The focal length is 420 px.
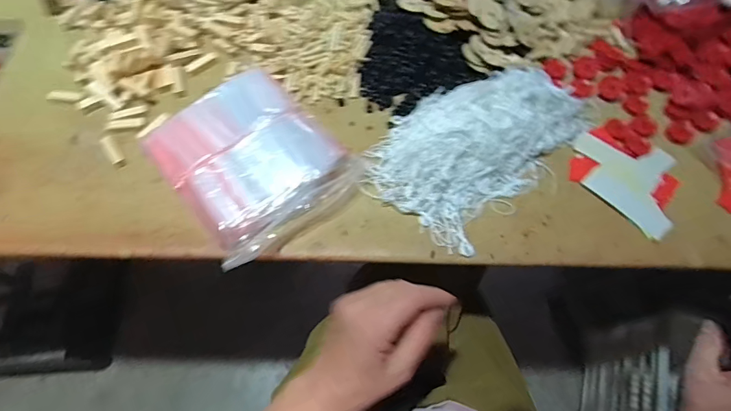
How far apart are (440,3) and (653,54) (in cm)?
24.5

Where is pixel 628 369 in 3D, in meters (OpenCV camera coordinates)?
(0.542, 0.338, 0.861)

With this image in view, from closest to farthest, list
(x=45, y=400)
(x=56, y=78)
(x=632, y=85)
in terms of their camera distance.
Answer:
(x=632, y=85) → (x=56, y=78) → (x=45, y=400)

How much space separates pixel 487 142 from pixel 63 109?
1.606ft

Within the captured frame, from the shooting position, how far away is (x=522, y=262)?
41.5 cm

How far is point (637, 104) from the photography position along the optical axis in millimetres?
463

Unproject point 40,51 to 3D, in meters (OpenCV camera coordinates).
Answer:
(-0.417, -0.198, 0.537)

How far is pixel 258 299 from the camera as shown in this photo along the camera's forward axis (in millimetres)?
1056

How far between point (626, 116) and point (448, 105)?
0.199 metres

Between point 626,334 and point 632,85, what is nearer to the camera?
point 632,85

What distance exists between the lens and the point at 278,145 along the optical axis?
449 millimetres

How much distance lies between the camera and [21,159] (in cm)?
47.4

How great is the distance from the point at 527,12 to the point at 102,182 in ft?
1.769

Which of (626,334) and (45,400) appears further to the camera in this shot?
(45,400)

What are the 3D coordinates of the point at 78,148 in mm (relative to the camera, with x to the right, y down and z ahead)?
(-327, -65, 476)

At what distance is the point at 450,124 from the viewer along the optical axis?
1.447ft

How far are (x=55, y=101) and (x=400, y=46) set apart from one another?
419 millimetres

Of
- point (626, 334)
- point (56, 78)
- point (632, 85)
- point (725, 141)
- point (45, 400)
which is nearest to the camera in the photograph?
point (725, 141)

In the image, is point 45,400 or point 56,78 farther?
point 45,400

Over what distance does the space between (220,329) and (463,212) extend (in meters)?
0.869

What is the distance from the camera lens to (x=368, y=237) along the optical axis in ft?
1.426

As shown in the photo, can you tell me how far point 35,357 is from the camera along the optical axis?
92.0 cm

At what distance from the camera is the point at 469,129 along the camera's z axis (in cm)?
42.7
